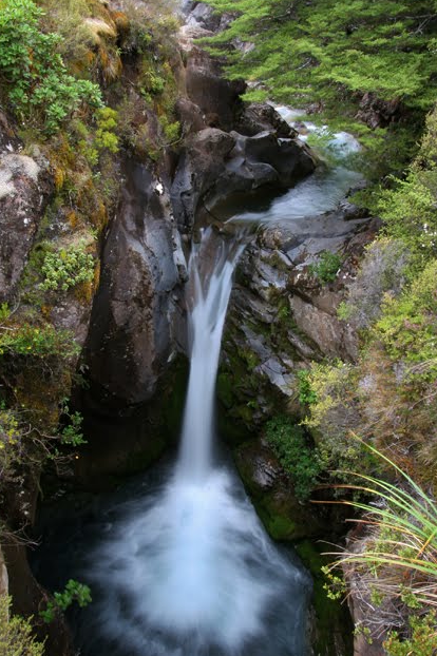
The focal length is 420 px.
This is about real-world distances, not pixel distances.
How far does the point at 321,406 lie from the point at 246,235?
5.76 m

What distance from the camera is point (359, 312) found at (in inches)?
243

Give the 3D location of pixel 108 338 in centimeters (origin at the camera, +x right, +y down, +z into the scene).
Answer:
(-201, 18, 759)

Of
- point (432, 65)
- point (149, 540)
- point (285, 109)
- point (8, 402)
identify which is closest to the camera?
point (8, 402)

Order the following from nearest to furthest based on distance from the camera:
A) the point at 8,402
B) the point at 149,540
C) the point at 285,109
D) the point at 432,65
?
the point at 8,402, the point at 432,65, the point at 149,540, the point at 285,109

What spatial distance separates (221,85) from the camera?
1226 cm

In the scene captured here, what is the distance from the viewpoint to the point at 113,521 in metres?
8.53

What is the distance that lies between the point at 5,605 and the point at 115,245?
5.55 metres

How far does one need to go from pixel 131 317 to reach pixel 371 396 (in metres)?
4.57

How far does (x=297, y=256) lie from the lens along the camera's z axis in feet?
28.9

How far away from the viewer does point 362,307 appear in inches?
240

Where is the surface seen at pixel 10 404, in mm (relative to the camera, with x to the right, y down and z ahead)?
(-2479, 906, 4944)

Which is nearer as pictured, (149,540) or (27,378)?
(27,378)

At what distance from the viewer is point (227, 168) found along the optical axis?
11.7m

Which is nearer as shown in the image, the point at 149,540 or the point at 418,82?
the point at 418,82

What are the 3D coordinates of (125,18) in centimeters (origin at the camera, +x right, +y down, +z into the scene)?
(-183, -608, 799)

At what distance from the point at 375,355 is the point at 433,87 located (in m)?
4.90

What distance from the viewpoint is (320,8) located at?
24.3ft

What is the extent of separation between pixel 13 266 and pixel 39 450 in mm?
2411

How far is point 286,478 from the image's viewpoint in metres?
8.04

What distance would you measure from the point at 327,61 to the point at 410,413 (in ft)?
18.2

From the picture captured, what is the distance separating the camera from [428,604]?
11.1ft

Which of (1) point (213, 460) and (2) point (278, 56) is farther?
(1) point (213, 460)
